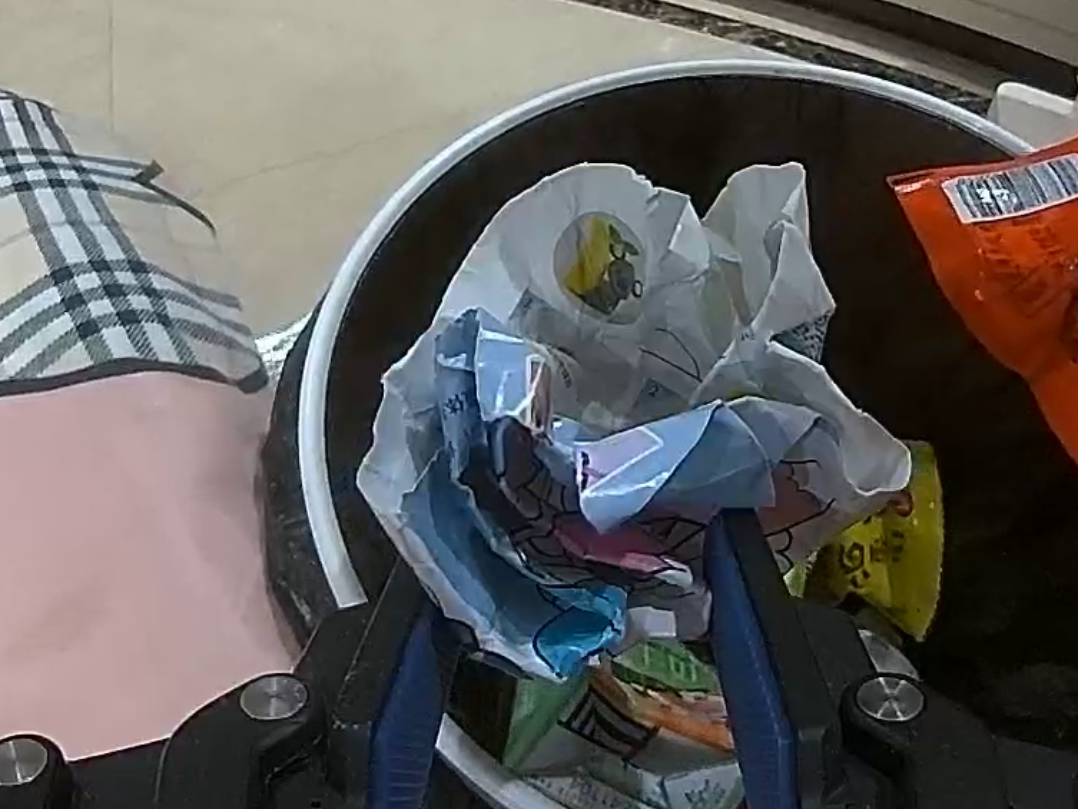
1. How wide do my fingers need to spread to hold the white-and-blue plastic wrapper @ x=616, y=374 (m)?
0.059 m
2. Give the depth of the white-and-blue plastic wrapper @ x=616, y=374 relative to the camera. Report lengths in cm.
10.4 cm
